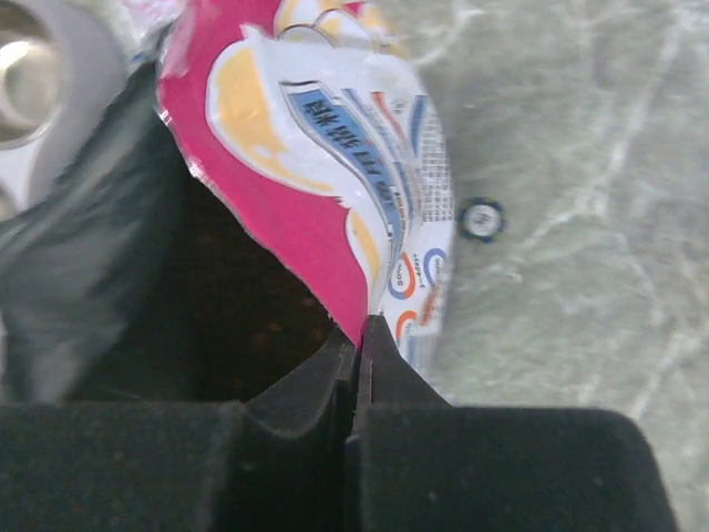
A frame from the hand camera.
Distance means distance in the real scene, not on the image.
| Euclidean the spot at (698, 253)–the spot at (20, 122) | 620 mm |
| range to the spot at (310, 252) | 132 mm |
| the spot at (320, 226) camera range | 140 mm |
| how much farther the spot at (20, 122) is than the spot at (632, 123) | 87 mm |
